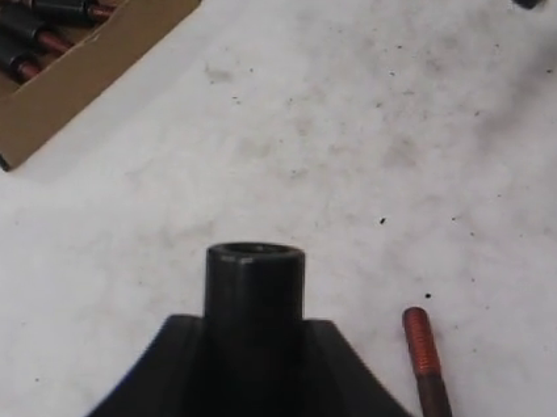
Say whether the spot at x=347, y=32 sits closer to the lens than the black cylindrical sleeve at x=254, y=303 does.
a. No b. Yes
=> a
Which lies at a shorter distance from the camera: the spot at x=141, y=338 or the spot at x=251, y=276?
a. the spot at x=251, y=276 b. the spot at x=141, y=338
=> a
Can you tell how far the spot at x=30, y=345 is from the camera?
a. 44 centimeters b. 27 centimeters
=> b
